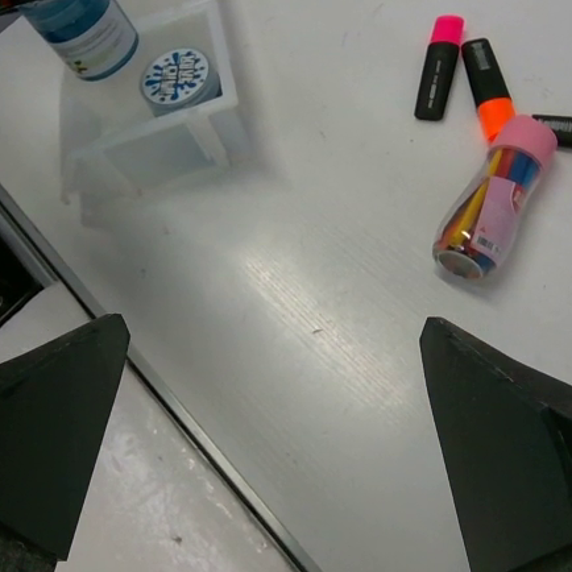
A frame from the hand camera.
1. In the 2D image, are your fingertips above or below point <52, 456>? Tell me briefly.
In the 2D image, the fingertips are above point <52, 456>.
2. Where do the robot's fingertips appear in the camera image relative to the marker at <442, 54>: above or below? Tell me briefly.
The robot's fingertips appear below the marker at <442, 54> in the camera image.
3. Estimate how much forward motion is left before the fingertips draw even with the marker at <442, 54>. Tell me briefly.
The marker at <442, 54>: 339 millimeters.
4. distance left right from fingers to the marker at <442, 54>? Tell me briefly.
132 millimeters to the right.
